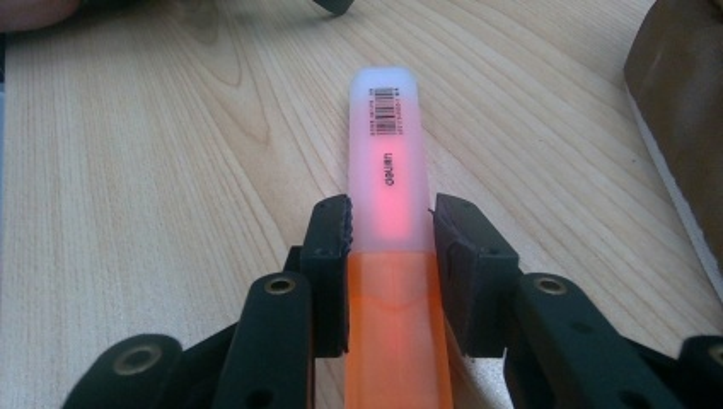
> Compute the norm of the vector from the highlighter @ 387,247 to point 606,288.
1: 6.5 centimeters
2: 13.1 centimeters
1
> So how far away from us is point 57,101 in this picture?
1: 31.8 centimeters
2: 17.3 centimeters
2
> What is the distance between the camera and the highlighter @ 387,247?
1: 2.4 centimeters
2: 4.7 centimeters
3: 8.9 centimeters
3
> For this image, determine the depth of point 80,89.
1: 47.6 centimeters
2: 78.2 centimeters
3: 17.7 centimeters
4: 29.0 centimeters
3
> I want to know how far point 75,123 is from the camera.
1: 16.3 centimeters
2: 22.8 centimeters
1
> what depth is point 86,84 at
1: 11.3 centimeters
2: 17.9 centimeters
2
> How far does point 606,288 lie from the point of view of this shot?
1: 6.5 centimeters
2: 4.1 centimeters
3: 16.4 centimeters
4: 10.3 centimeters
4
